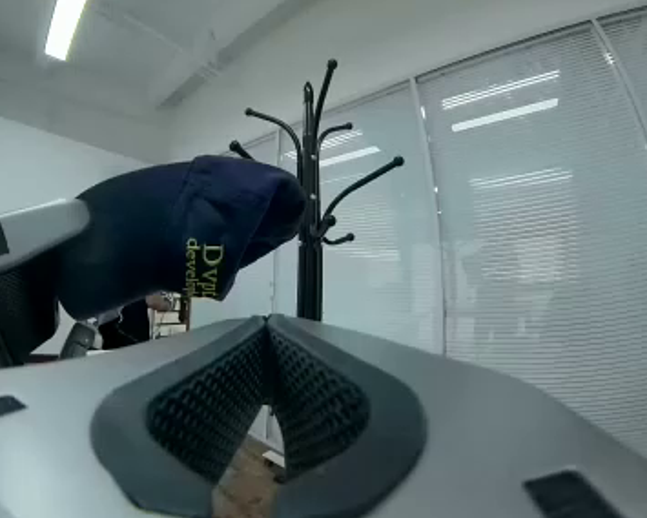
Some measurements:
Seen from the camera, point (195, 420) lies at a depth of 7 centimetres.
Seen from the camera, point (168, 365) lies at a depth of 7 centimetres.
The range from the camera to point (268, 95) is 201 centimetres.
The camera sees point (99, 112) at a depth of 224 centimetres.
